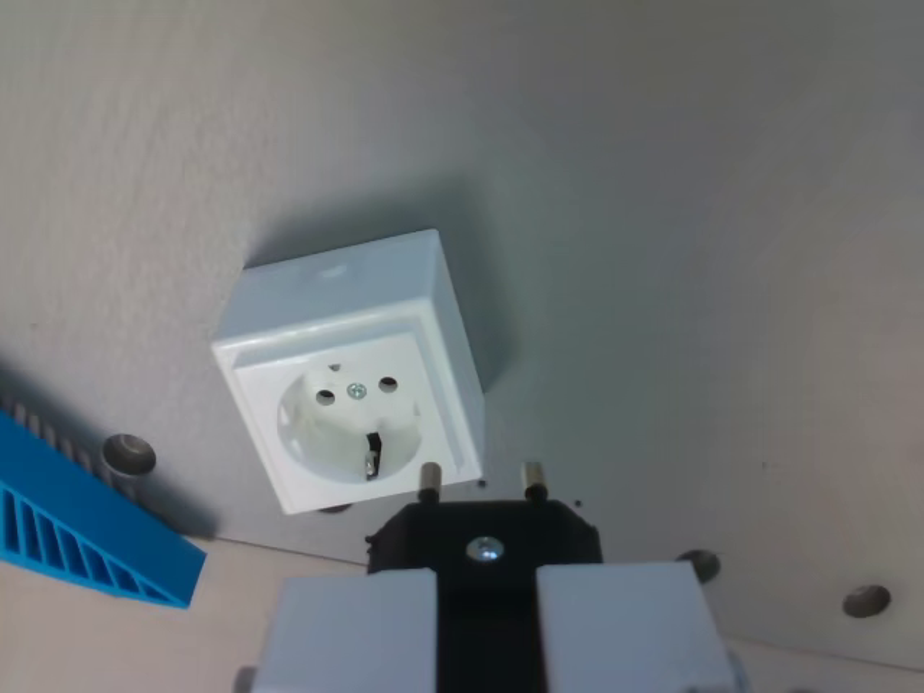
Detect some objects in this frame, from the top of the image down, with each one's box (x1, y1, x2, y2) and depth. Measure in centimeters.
white power socket: [212, 230, 485, 514]; 24.4 cm
blue plastic part: [0, 414, 205, 608]; 27.4 cm

